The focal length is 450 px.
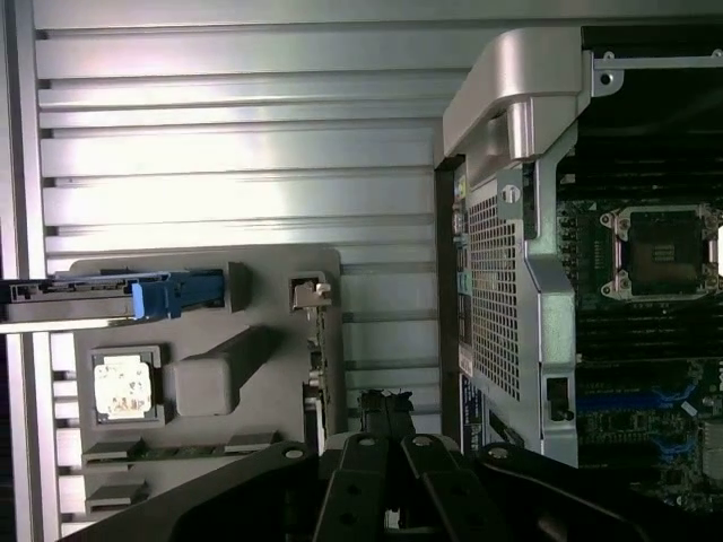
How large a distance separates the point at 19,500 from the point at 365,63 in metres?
0.462

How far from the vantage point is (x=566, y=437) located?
0.201m

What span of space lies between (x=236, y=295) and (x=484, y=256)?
18.1 centimetres

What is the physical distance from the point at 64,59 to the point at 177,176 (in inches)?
5.24

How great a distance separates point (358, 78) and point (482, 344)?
231 millimetres

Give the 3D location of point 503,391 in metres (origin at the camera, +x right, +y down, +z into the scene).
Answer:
(0.081, 0.065, 0.252)

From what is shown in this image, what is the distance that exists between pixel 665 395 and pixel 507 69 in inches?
11.76

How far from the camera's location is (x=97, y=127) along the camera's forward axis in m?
0.361

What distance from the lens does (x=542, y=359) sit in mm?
200

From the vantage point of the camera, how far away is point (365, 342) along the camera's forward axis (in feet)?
1.205

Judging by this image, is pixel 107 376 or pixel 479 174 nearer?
pixel 479 174

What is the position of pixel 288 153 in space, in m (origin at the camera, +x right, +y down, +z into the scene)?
(-0.058, -0.101, 0.361)

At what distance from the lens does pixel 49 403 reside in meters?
0.365

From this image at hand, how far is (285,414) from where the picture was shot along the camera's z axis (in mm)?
363

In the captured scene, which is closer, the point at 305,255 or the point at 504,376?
the point at 504,376

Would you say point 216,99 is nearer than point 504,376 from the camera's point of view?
No

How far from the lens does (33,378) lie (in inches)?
14.38

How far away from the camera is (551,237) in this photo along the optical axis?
21.4cm

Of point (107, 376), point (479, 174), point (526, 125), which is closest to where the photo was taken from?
point (526, 125)

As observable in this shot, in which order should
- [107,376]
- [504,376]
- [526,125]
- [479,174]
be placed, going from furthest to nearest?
1. [107,376]
2. [479,174]
3. [504,376]
4. [526,125]

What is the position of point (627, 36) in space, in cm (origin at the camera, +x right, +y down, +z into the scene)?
(12.0, -10.8, 19.7)

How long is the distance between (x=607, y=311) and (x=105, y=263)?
40.4cm

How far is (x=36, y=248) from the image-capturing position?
361 millimetres
